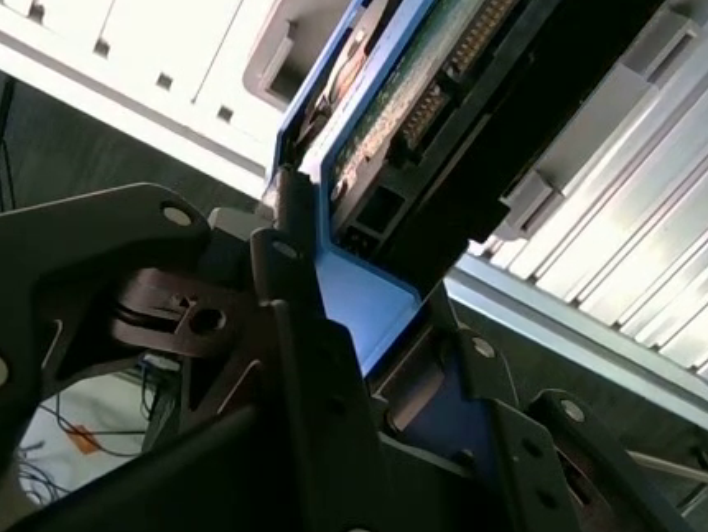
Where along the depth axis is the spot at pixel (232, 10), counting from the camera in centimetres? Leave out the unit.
36.5
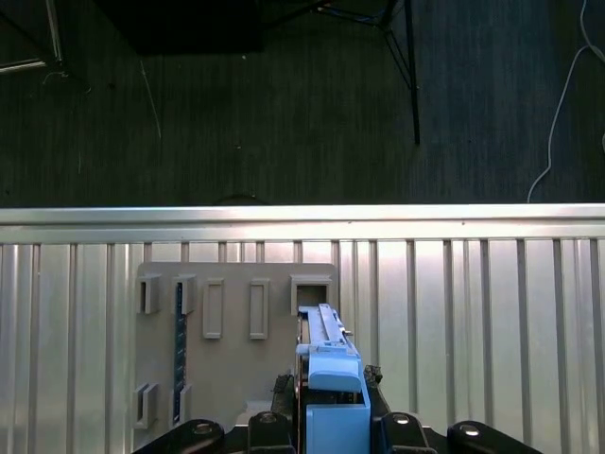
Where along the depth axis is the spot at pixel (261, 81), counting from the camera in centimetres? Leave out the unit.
120.8
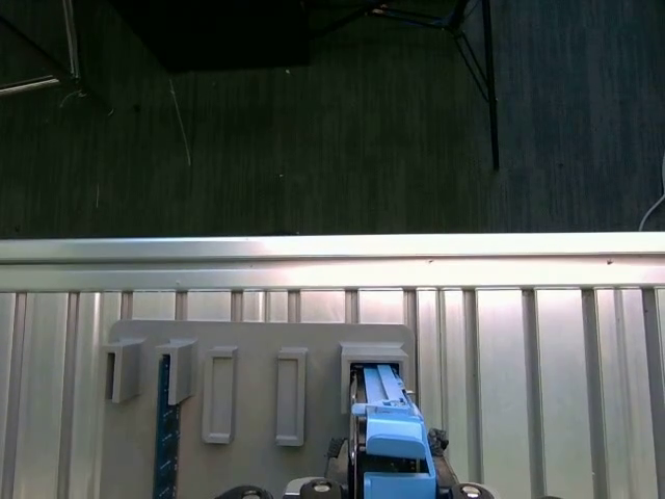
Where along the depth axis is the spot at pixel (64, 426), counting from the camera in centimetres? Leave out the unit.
27.7
